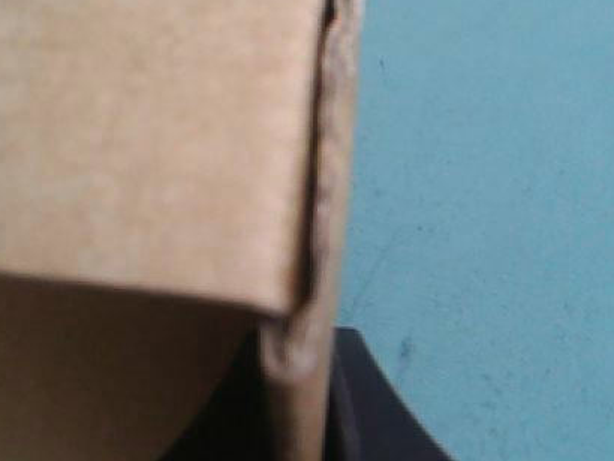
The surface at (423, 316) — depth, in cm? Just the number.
35.1
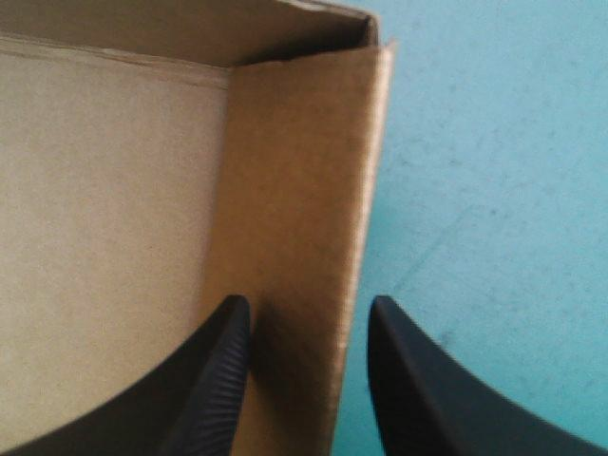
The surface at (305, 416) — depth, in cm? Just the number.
10.5
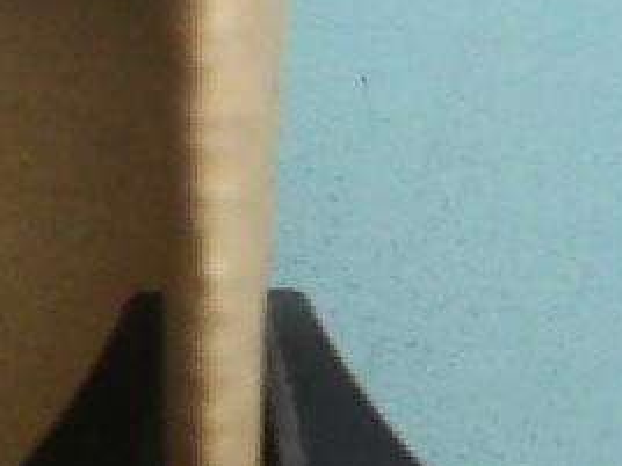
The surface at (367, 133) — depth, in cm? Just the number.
39.1
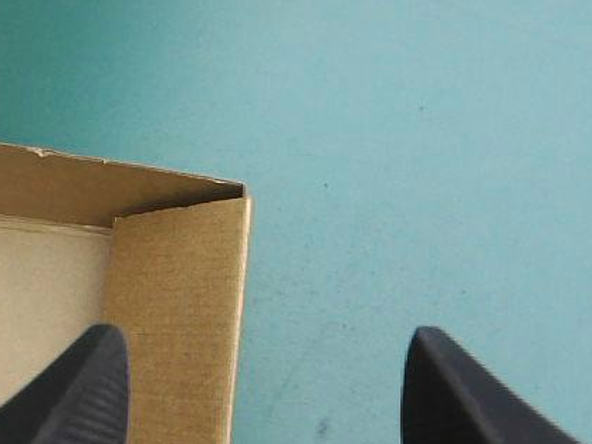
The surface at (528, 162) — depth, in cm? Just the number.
46.9
